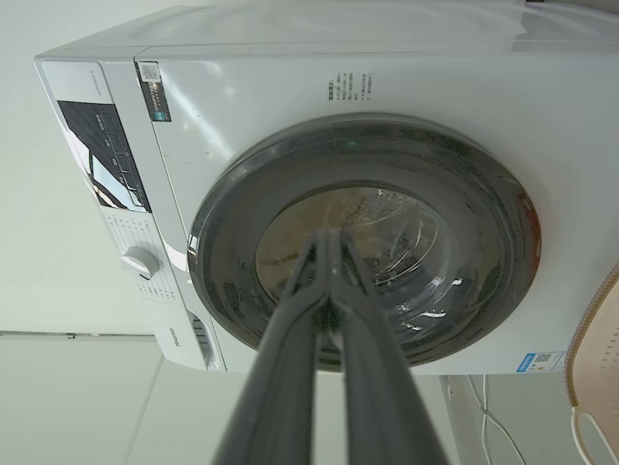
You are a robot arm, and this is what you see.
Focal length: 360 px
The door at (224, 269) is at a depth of 0.52 m.
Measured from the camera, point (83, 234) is 1.26 m away.
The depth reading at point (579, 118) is 0.39 m.
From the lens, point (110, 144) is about 0.44 m away.
